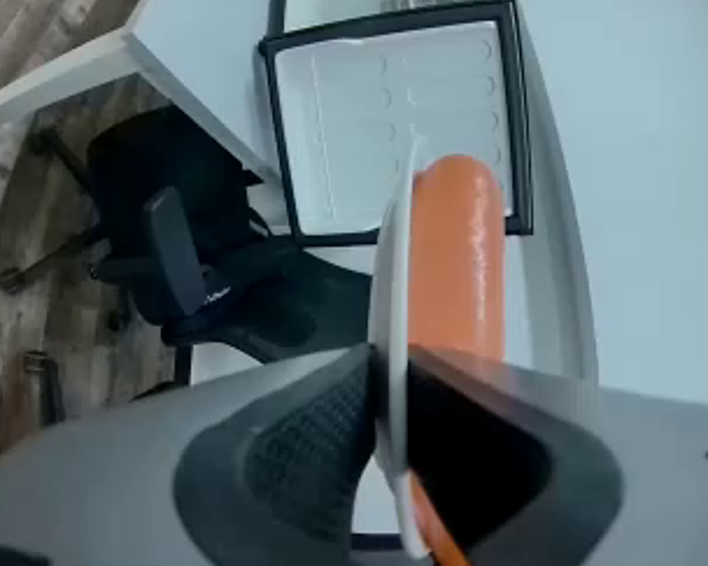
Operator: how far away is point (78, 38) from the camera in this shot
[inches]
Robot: around 30.7 in
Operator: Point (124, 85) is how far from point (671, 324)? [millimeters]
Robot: around 1884 mm
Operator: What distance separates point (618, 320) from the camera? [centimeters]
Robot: around 83.4 cm
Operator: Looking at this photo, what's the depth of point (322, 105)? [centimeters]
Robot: around 54.6 cm
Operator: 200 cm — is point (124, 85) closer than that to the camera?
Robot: yes
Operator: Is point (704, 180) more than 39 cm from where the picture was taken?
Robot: yes
